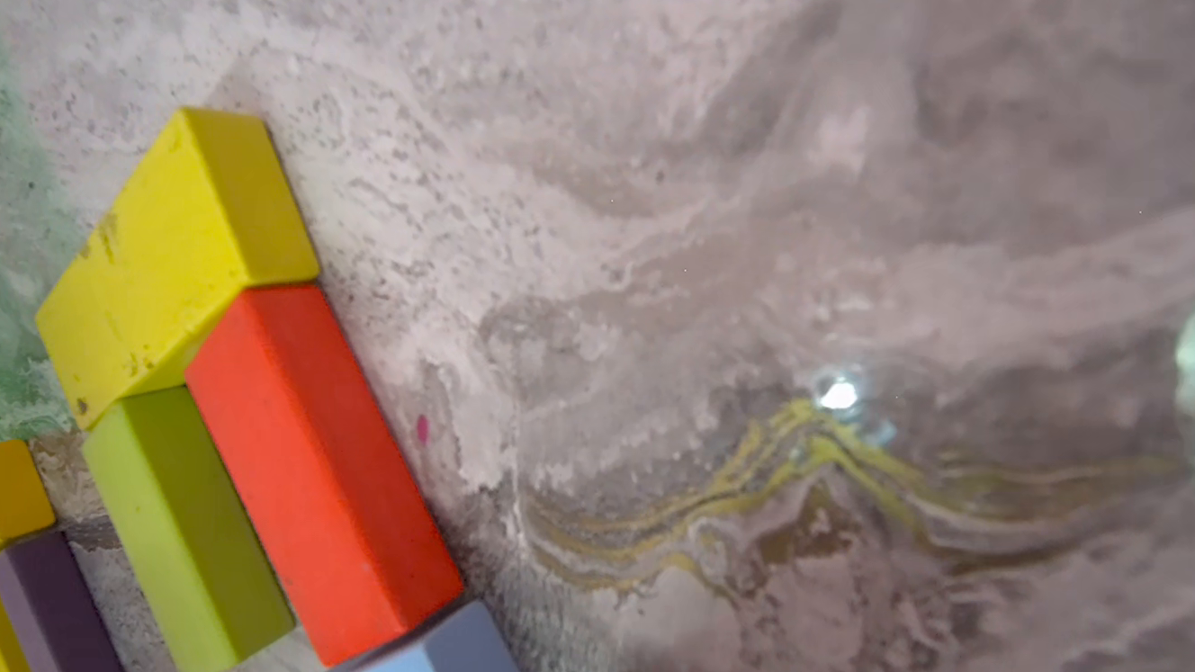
The overall length of the red block at pixel x=277, y=384 works out to 5.9 centimeters.
The nearer to the camera, of the lime green block at pixel x=163, y=481 and the red block at pixel x=277, y=384, is the red block.
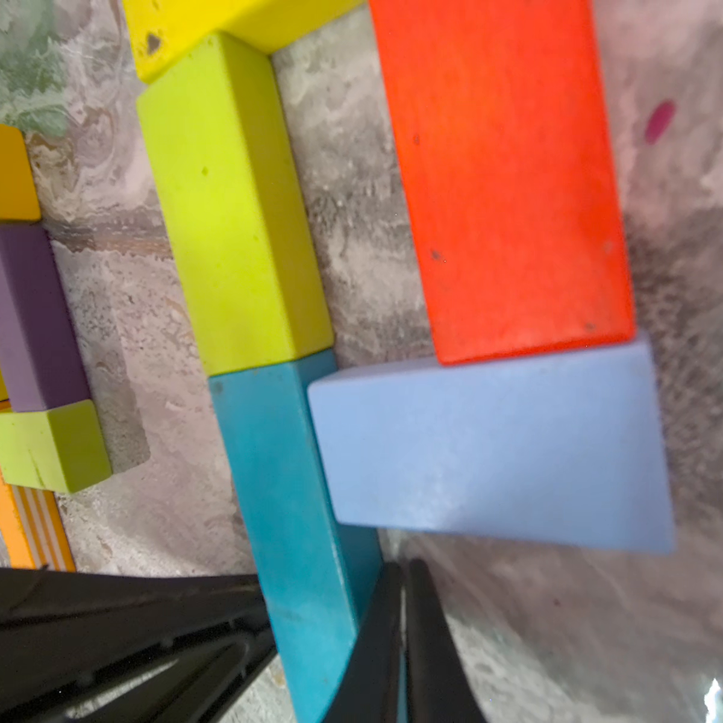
The overall length of the light-blue block at pixel x=509, y=447 works out to 5.9 centimeters.
